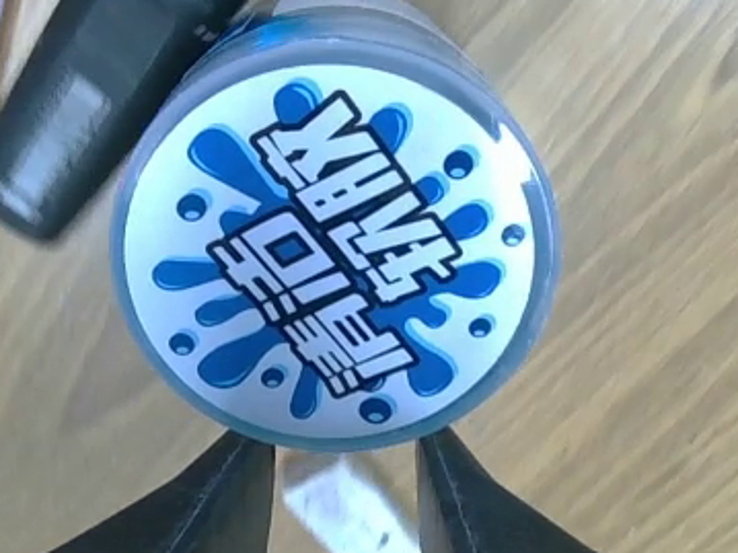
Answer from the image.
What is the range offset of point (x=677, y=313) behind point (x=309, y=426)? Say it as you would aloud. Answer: Eight centimetres.
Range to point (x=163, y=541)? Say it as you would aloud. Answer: Nine centimetres.
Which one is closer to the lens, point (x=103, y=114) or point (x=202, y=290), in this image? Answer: Point (x=202, y=290).
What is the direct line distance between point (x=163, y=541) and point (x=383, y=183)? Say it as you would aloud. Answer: Five centimetres.
